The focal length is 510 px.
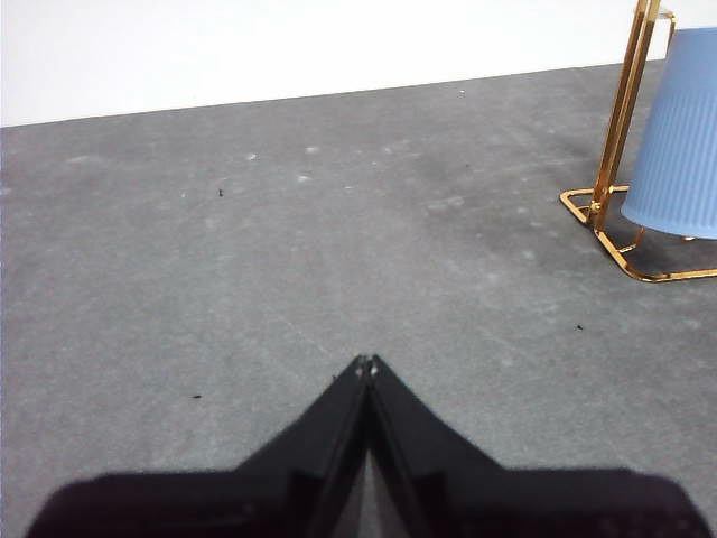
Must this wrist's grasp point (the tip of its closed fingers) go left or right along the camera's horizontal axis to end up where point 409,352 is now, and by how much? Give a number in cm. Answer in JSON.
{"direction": "right", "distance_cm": 2.5}

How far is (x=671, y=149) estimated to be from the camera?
286mm

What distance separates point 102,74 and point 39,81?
0.246ft

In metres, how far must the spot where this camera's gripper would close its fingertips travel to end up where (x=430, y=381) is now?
0.148

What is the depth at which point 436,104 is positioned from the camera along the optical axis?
0.645m

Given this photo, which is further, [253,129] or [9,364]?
[253,129]

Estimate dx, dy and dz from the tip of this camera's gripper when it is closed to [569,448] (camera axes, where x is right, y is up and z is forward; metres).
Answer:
(0.094, -0.056, 0.103)

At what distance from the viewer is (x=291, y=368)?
0.286 m

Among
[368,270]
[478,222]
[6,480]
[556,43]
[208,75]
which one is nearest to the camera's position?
[6,480]

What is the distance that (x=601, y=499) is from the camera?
0.174ft

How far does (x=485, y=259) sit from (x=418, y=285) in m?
0.057

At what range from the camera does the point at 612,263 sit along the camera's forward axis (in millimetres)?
352

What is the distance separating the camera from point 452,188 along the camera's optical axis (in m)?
0.456

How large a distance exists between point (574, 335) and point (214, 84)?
567 millimetres

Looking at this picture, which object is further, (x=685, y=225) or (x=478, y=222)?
(x=478, y=222)

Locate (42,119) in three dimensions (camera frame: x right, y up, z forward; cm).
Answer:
(-41.5, 19.2, 65.2)

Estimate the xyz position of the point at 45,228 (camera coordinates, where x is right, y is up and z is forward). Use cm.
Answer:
(-26.9, 3.5, 42.8)

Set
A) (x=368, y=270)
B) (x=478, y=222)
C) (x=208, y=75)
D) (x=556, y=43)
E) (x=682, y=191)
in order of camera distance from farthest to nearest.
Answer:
(x=556, y=43)
(x=208, y=75)
(x=478, y=222)
(x=368, y=270)
(x=682, y=191)

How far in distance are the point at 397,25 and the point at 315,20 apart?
10.8 cm

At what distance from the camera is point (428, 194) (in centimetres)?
44.8

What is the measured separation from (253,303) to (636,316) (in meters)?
0.238

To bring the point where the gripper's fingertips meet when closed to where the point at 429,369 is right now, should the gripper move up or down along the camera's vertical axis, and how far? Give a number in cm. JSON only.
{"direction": "down", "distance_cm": 2.8}

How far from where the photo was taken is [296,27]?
0.653 m

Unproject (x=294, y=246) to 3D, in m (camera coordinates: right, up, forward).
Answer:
(-0.056, 0.018, 0.390)

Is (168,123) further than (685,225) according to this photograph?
Yes

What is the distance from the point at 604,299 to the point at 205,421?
24.6cm

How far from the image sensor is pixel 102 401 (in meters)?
0.272
